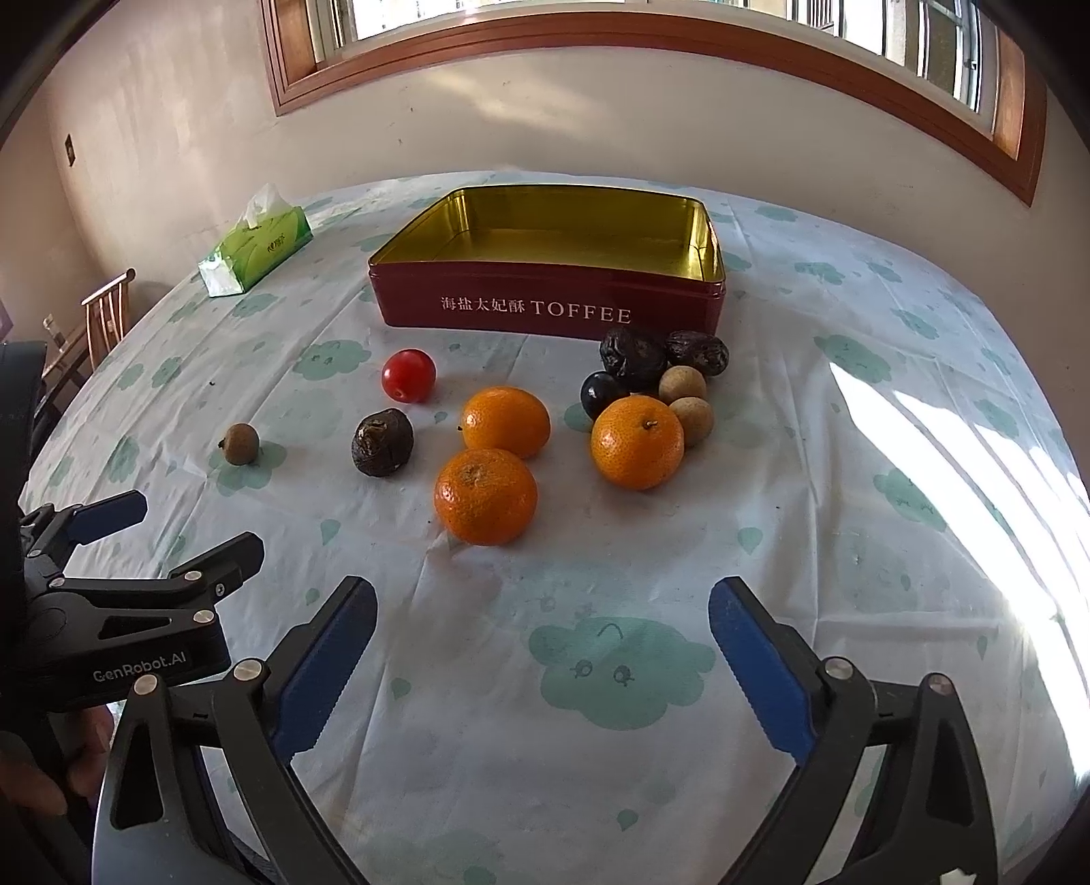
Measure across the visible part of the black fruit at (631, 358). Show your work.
Physical span ≈ 3.6 cm
Endpoints: (602, 342), (661, 375)
Span in the image = √((661 - 602)² + (375 - 342)²) = 68 px
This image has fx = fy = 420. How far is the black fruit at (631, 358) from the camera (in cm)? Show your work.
Depth = focal length × physical span / span in the image = 420 × 3.6 / 68 = 22.2 cm
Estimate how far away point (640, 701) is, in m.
0.133
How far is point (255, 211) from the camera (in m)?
0.346
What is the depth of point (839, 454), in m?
0.192
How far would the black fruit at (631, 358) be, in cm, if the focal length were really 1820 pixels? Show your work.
Depth = focal length × physical span / span in the image = 1820 × 3.6 / 68 = 96.4 cm
